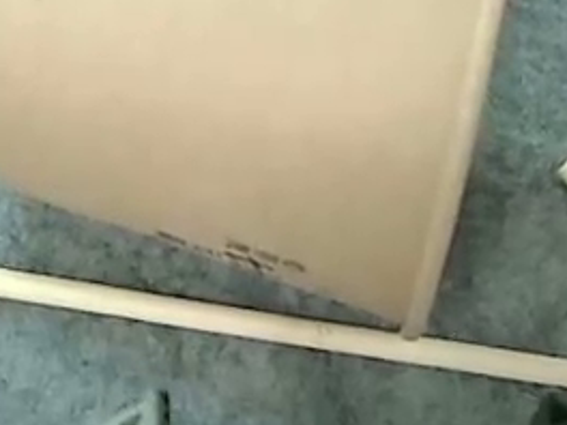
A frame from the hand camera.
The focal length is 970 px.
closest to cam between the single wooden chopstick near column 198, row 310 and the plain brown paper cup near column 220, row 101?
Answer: the plain brown paper cup
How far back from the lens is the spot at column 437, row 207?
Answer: 12 cm
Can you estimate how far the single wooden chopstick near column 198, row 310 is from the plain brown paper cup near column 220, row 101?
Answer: 6 cm
